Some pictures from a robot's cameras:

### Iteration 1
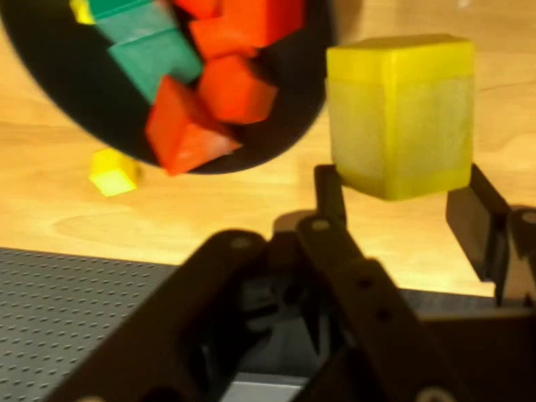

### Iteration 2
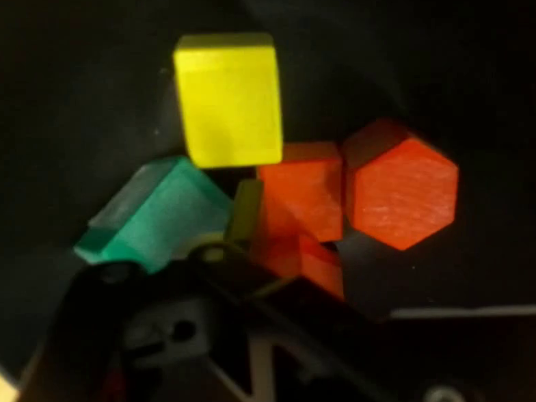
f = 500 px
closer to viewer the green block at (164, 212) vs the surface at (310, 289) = surface at (310, 289)
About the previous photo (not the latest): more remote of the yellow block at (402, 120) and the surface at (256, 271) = yellow block at (402, 120)
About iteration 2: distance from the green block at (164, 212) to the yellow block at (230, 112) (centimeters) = 4.2
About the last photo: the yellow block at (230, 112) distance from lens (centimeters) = 15.2
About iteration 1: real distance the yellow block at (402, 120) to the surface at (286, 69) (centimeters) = 17.8
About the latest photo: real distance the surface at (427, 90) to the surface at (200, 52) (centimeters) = 8.0
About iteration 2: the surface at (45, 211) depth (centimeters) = 16.5
